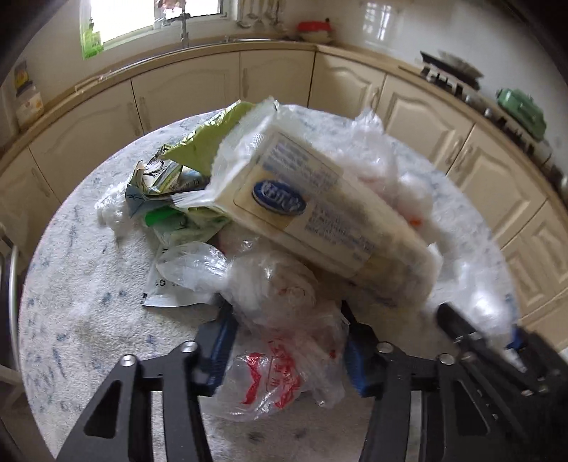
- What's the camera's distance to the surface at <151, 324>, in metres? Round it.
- 0.08 m
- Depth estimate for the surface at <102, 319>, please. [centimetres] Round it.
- 8 cm
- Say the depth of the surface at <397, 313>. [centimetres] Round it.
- 10 cm
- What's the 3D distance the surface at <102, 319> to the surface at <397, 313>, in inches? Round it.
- 6 in
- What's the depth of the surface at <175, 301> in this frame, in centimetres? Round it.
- 9 cm
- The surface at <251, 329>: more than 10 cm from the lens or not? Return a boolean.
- false
